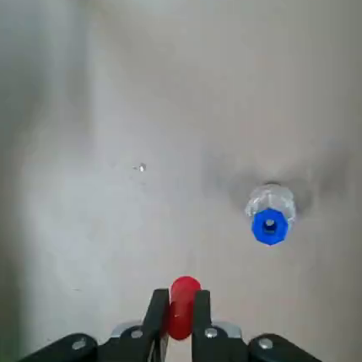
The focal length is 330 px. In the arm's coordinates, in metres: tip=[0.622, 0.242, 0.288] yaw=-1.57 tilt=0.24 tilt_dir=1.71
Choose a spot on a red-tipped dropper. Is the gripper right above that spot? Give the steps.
Red-tipped dropper: pixel (183, 311)
Going straight down, the gripper lands at: (183, 305)
Gap right in the picture ≈ 0.004 m
Gap up in the picture ≈ 0.004 m
Picture right, in the arm's axes = (cos(yaw), sin(yaw)) = (cos(-1.57), sin(-1.57)) = (0.001, -1.000)
Picture up, in the arm's axes = (-sin(yaw), cos(yaw)) = (1.000, 0.001)
Move = gap right * picture right + gap up * picture up = 0.004 * (0.001, -1.000) + 0.004 * (1.000, 0.001) = (0.004, -0.004) m
New position = tip + move = (0.622, 0.242) + (0.004, -0.004) = (0.626, 0.238) m
Length of the move = sqrt(0.004^2 + (-0.004)^2) = 0.006 m
Lined up (within 0.02 m)? 0.006 < 0.02, so yes
